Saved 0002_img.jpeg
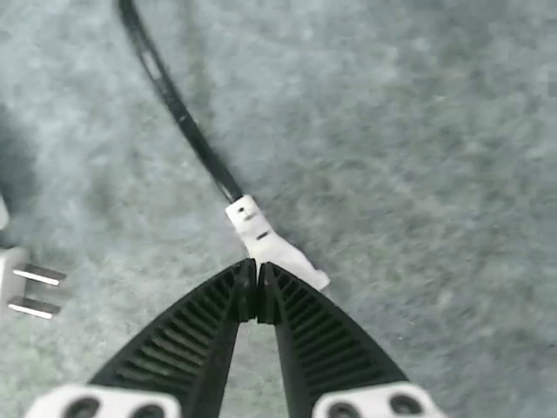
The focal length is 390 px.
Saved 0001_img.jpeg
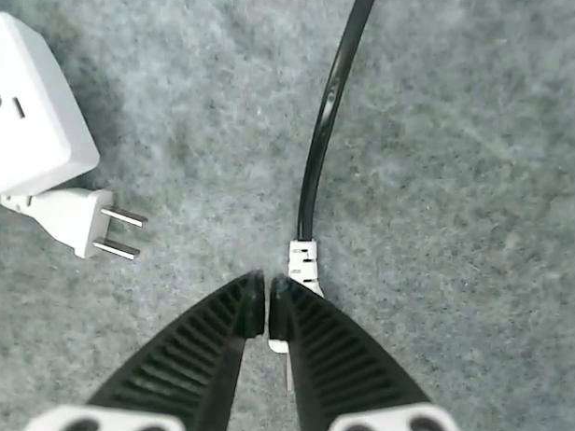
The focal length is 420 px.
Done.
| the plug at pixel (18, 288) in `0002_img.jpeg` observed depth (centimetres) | 13.3 |
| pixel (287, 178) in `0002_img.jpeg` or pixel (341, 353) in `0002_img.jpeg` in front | pixel (341, 353) in `0002_img.jpeg` |
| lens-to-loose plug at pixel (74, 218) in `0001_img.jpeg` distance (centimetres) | 14.2 |
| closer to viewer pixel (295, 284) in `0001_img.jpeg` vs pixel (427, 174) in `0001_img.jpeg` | pixel (295, 284) in `0001_img.jpeg` |
